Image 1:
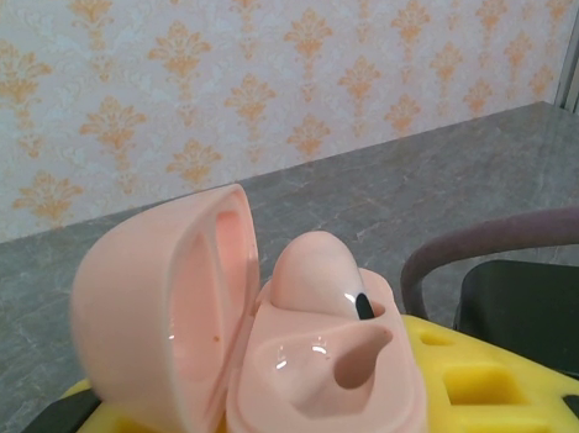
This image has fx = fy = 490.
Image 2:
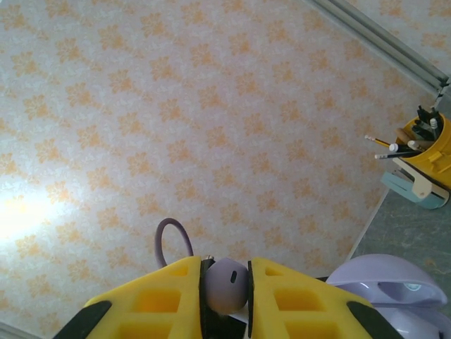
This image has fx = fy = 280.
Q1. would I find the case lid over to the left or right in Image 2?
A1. right

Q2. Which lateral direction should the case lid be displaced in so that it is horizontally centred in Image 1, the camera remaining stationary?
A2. right

